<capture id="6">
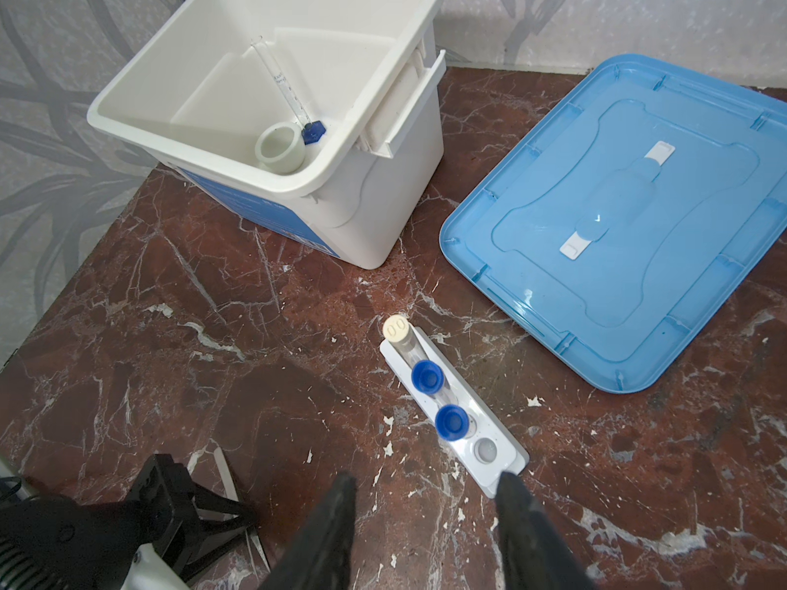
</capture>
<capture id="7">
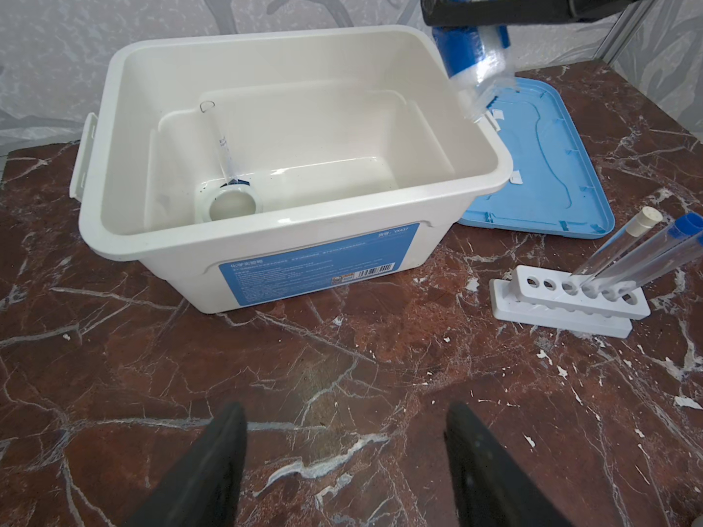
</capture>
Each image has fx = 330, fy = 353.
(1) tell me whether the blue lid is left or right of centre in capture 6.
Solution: right
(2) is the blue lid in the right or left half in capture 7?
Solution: right
